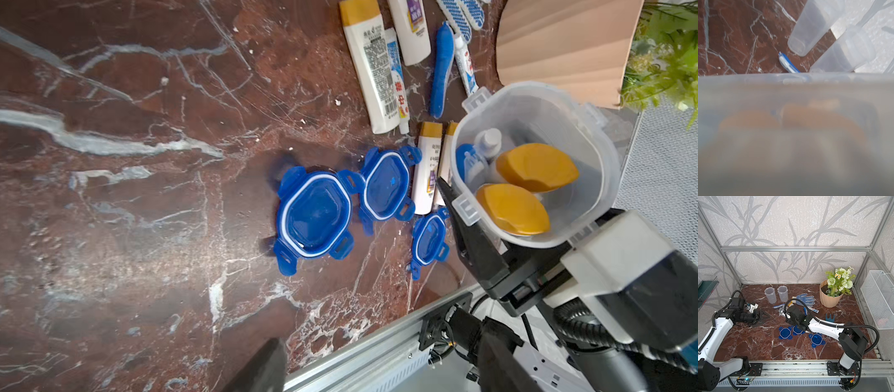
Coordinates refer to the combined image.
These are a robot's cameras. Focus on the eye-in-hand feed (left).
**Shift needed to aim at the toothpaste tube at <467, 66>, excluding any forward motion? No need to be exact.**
5 inches right, then 2 inches up

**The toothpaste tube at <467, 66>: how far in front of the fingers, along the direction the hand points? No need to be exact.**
about 15 inches

